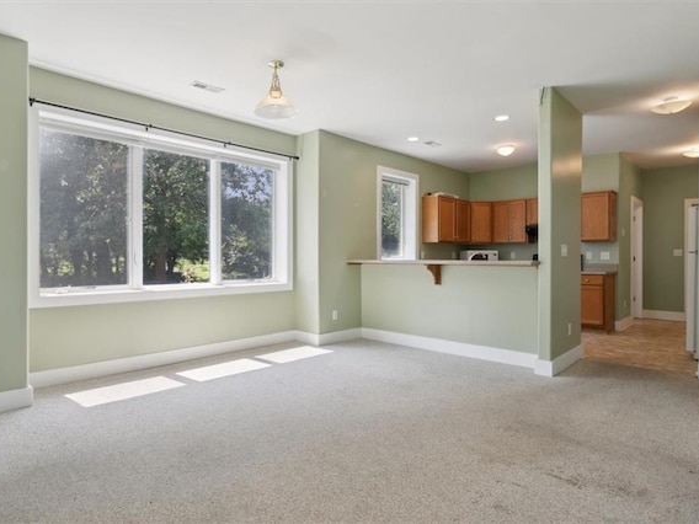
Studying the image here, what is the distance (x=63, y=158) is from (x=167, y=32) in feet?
5.33

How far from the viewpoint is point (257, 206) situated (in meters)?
5.39

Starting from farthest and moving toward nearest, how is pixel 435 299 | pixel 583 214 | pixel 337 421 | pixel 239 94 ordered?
pixel 583 214 > pixel 435 299 > pixel 239 94 > pixel 337 421

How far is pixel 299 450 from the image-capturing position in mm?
2463

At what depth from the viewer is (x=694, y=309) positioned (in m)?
4.65

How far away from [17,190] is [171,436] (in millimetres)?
2120

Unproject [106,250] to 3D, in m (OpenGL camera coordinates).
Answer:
(-2.30, 0.11, -4.10)

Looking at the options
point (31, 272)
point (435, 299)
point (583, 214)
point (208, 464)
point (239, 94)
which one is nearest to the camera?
point (208, 464)

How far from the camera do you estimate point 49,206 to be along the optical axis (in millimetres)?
3720

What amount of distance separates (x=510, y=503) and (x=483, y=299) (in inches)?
115

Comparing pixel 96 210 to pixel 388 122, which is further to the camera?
pixel 388 122

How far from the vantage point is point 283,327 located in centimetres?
556

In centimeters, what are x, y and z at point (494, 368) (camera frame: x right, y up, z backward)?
(142, -104, -431)

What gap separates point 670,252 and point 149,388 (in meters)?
8.24

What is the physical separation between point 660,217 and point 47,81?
29.2 ft

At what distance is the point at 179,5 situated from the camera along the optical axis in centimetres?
271

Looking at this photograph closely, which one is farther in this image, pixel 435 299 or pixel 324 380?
pixel 435 299

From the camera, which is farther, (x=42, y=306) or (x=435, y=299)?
(x=435, y=299)

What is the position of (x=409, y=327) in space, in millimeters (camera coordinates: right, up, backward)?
(732, -809, -5374)

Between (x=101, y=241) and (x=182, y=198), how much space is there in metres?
0.94

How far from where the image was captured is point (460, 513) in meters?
1.87

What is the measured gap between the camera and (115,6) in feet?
8.92

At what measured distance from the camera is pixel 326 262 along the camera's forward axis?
548 centimetres
